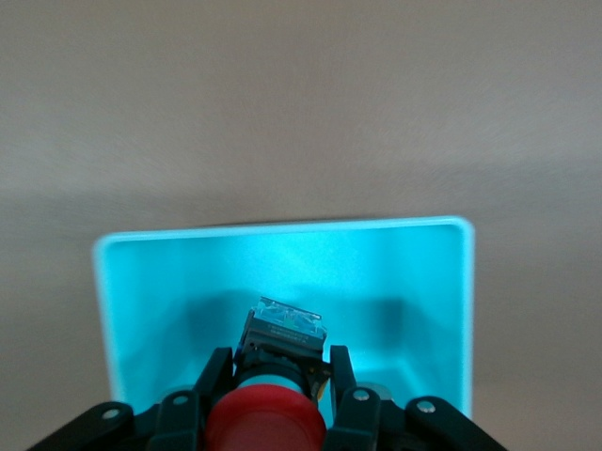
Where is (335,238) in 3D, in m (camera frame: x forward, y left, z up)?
(0.209, -0.018, -0.005)

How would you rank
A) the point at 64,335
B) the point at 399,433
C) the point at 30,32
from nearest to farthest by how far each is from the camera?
the point at 399,433 < the point at 30,32 < the point at 64,335

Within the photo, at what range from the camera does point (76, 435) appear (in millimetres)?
97

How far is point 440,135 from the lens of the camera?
0.204m

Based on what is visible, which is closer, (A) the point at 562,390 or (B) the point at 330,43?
(B) the point at 330,43

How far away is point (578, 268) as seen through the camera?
21.6 cm

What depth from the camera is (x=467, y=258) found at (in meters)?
0.148

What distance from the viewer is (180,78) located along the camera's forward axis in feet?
0.643

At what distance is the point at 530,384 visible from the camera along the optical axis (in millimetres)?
225

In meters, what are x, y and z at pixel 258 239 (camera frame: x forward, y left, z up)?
(0.208, 0.026, -0.005)

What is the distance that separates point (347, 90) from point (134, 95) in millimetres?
116

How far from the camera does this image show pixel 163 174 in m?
0.202

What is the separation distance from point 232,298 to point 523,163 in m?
0.185

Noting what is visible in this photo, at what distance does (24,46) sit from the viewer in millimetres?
192

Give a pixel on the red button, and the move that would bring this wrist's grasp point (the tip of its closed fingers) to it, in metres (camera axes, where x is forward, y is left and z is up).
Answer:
(265, 421), offset (-0.054, 0.001, 0.004)

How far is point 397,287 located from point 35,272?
0.209 meters

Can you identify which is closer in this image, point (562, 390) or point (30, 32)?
point (30, 32)

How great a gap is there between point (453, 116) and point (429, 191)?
44mm
